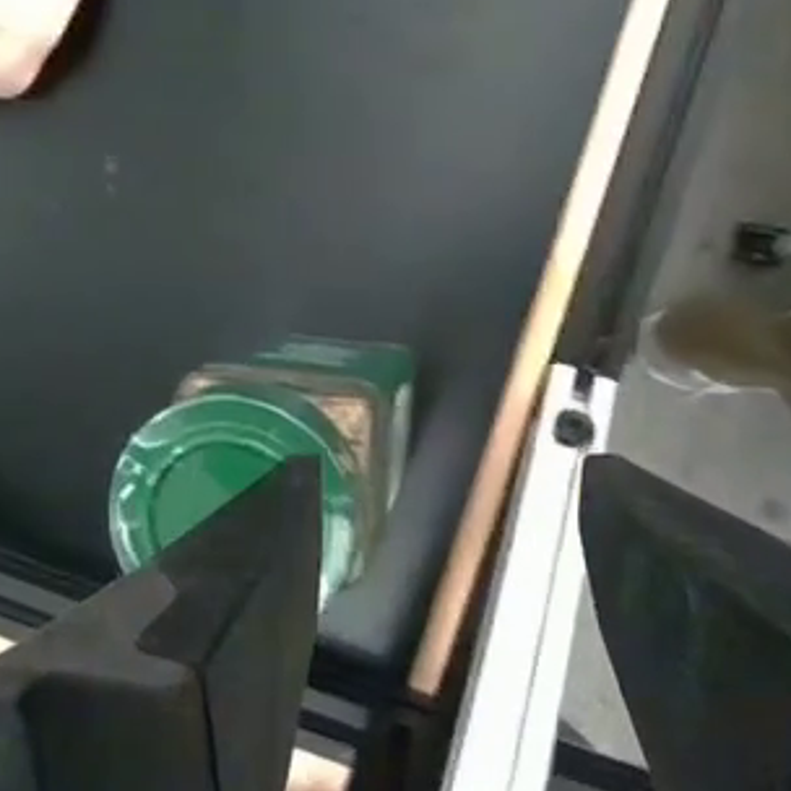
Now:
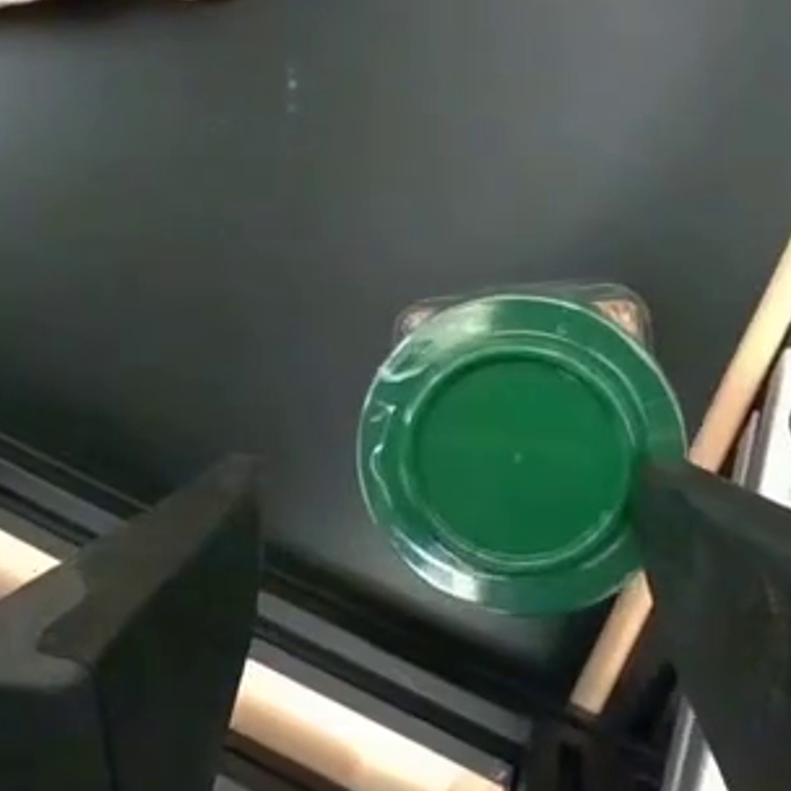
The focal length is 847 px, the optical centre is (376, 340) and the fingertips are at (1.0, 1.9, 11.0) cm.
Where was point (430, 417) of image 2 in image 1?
[166, 478]
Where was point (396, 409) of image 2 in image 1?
[143, 469]
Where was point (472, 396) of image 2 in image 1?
[196, 465]
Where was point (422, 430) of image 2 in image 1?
[159, 487]
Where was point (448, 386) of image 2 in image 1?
[181, 458]
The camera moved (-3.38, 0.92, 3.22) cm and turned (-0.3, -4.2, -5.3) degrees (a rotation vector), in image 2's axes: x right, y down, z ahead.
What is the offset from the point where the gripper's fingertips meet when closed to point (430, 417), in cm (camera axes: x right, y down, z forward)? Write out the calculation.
In image 1: (166, 478)
Lens distortion: small
Corrected for the turn = (166, 478) rotated by (0.3, 4.2, 5.3) degrees = (220, 455)
Shift in x = 220 - 430 = -210 px
Pixels from centre = 220 - 376 = -156 px
Depth = (focal length * move right - pixels from centre * move ahead) / shift = (847 * (-3.38) - (-156) * 3.22) / (-210) = (-2862.86 - (-502.32)) / (-210) = -2360.54 / (-210) = 11.2 cm
Right of the camera = (x - centre x) * depth / focal length = (430 - 376) * 11.2 / 847 = 0.7 cm
Down from the camera = (y - centre y) * depth / focal length = (417 - 340) * 11.2 / 847 = 1.0 cm
Offset = (right, down, depth) - fingertips = (0.7, 1.0, 11.2) - (1.0, 1.9, 11.0) = (-0.3, -0.9, 0.2) cm
Would closing now pinch that exact spot? maybe
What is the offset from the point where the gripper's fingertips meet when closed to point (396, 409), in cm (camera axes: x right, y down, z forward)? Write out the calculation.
In image 1: (143, 469)
Lens distortion: small
Corrected for the turn = (143, 469) rotated by (0.3, 4.2, 5.3) degrees = (198, 443)
Shift in x = 198 - 396 = -198 px
Pixels from centre = 198 - 376 = -178 px
Depth = (focal length * move right - pixels from centre * move ahead) / shift = (847 * (-3.38) - (-178) * 3.22) / (-198) = (-2862.86 - (-573.16)) / (-198) = -2289.7 / (-198) = 11.6 cm
Right of the camera = (x - centre x) * depth / focal length = (396 - 376) * 11.6 / 847 = 0.3 cm
Down from the camera = (y - centre y) * depth / focal length = (409 - 340) * 11.6 / 847 = 0.9 cm
Offset = (right, down, depth) - fingertips = (0.3, 0.9, 11.6) - (1.0, 1.9, 11.0) = (-0.7, -1.0, 0.6) cm
Would closing now pinch that exact spot? maybe
